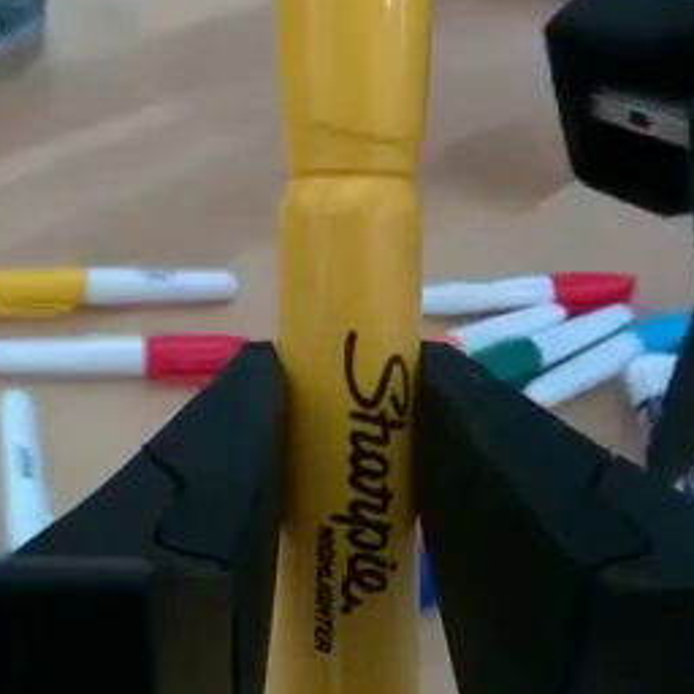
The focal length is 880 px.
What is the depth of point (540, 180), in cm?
39.0
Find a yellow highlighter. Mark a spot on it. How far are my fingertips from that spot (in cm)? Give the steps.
Where the fingertips would meet: at (317, 379), depth ≈ 11.0 cm
Yellow highlighter: at (348, 272), depth ≈ 9.2 cm
Forward = object depth − fingertip depth = 9.2 − 11.0 = -1.8 cm
Right of the fingertips ≈ 0.2 cm
Down from the fingertips ≈ -1.4 cm
Distance = √(forward² + right² + down²) = √((-1.8)² + 0.2² + (-1.4)²) = 2.3 cm
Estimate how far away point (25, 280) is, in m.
0.292
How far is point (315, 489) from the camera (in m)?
0.093
